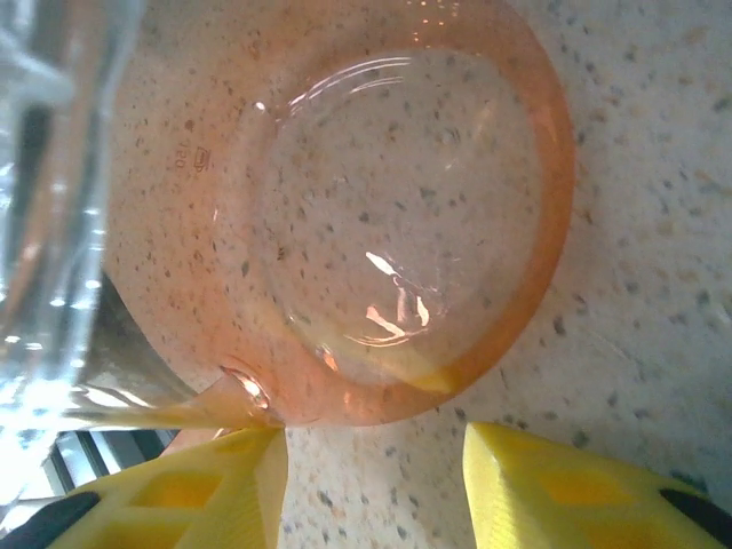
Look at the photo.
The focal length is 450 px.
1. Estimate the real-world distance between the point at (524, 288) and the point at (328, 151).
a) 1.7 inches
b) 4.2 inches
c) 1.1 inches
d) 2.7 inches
d
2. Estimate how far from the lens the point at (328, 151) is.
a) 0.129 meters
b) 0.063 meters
a
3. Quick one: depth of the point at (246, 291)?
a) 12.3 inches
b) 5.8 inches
b
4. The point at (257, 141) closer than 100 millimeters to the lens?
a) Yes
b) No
b
